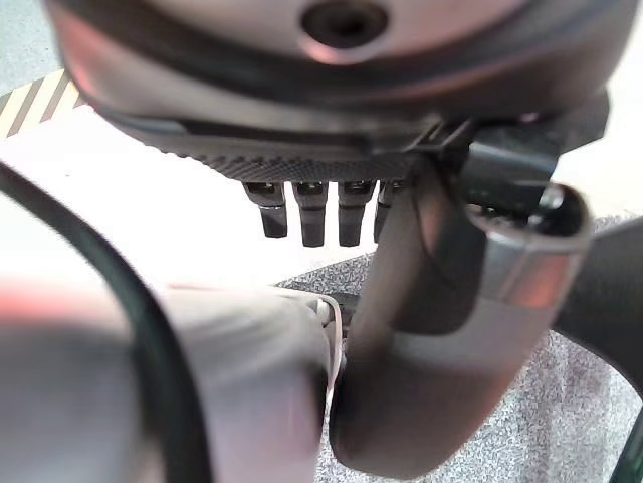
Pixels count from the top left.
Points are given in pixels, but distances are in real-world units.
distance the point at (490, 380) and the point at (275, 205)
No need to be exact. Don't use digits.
Twelve centimetres

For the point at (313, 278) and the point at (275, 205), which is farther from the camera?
The point at (313, 278)

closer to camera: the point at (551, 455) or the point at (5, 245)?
The point at (5, 245)

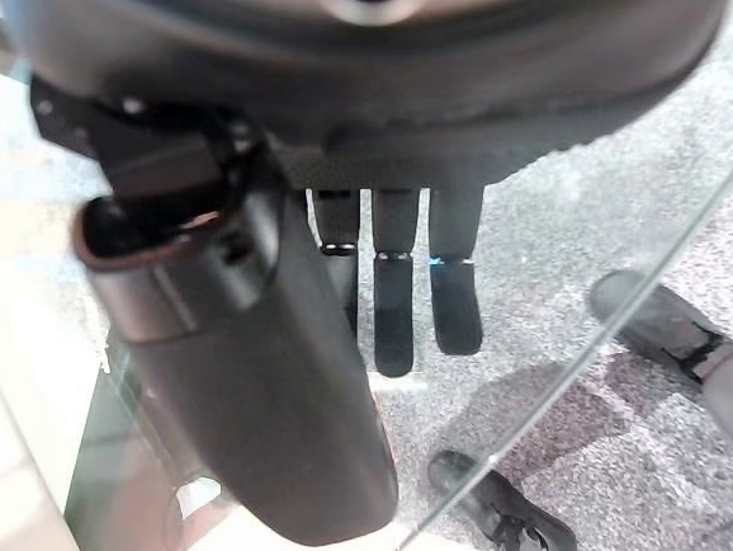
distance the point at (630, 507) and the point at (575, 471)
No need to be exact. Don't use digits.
Seven centimetres

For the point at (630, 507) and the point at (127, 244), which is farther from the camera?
The point at (630, 507)

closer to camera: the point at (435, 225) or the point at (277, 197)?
The point at (277, 197)

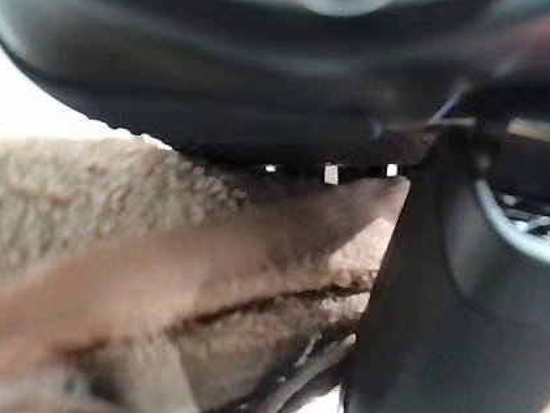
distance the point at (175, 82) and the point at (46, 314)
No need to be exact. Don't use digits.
Five centimetres

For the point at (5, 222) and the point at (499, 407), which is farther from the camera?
The point at (5, 222)

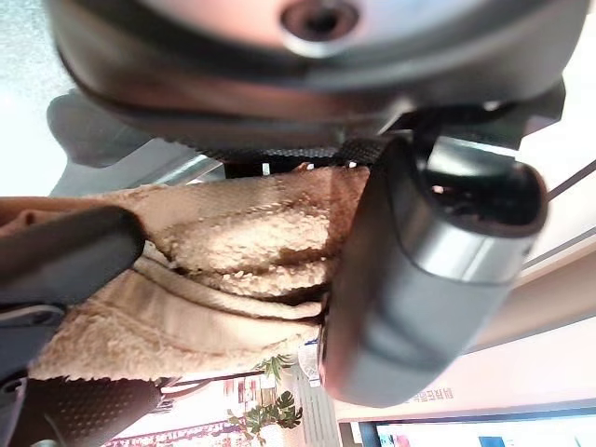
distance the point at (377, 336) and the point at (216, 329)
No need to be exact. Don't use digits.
Six centimetres

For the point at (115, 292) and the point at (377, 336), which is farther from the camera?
The point at (115, 292)

